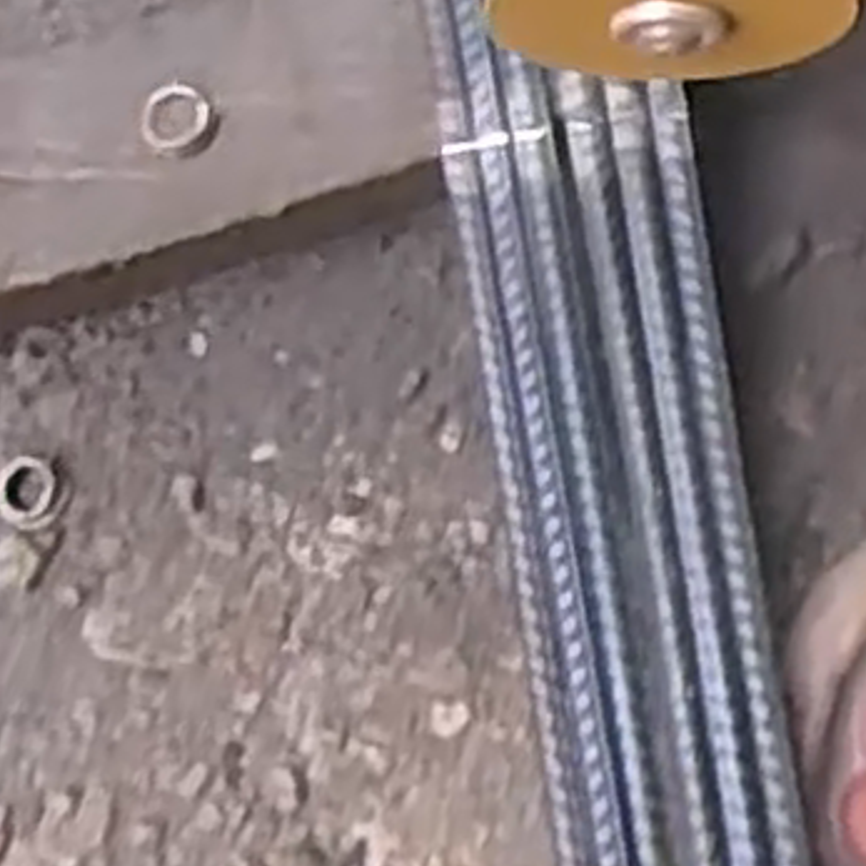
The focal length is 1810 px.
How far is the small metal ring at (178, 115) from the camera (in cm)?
54.4
